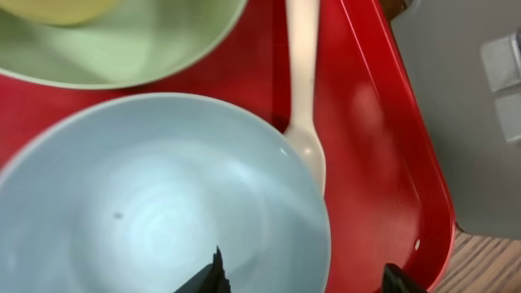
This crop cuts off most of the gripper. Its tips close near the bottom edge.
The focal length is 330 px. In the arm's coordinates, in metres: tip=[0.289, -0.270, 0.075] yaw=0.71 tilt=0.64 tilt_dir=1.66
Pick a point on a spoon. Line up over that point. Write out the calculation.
Spoon: at (302, 33)
Spot straight below the gripper: (240, 237)
Offset right in the image ≈ 0.030 m
Offset up in the image ≈ 0.109 m
Image right, in the arm's axes = (cos(yaw), sin(yaw)) = (cos(0.71), sin(0.71)) = (0.758, 0.652)
Image up, in the arm's axes = (-sin(yaw), cos(yaw)) = (-0.652, 0.758)
Move = offset right × image right + offset up × image up = 0.030 × (0.758, 0.652) + 0.109 × (-0.652, 0.758) = (-0.048, 0.102) m
Goal = tip + move = (0.289, -0.270) + (-0.048, 0.102) = (0.241, -0.168) m
Distance to move = √((-0.048)² + 0.102²) = 0.113 m
Already lined up (within 0.02 m)? 0.113 ≥ 0.02, so no
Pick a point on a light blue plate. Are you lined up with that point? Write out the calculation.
Light blue plate: at (164, 178)
Spot straight below the gripper: (240, 237)
Offset right in the image ≈ -0.037 m
Offset up in the image ≈ 0.031 m
Image right, in the arm's axes = (cos(yaw), sin(yaw)) = (cos(0.71), sin(0.71)) = (0.758, 0.652)
Image up, in the arm's axes = (-sin(yaw), cos(yaw)) = (-0.652, 0.758)
Move = offset right × image right + offset up × image up = -0.037 × (0.758, 0.652) + 0.031 × (-0.652, 0.758) = (-0.048, -0.001) m
Goal = tip + move = (0.289, -0.270) + (-0.048, -0.001) = (0.241, -0.271) m
Distance to move = √((-0.048)² + (-0.001)²) = 0.048 m
Lined up (within 0.02 m)? 0.048 ≥ 0.02, so no
